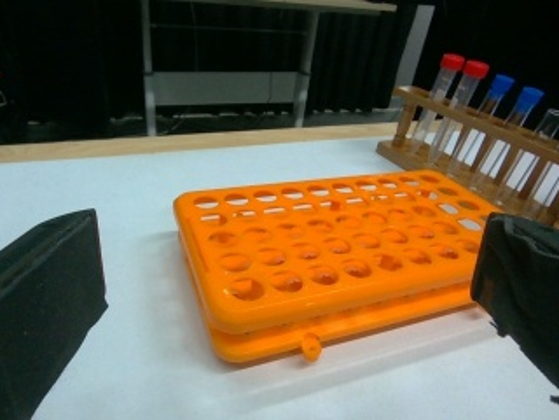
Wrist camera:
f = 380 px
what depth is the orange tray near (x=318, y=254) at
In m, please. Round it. 0.23m
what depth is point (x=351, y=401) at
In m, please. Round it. 0.20m
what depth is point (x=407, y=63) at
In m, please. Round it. 2.68m
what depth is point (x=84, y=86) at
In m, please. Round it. 1.52m
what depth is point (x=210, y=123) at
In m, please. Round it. 2.15m
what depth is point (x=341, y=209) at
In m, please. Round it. 0.28m
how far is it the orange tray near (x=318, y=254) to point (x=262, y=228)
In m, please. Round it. 0.04m
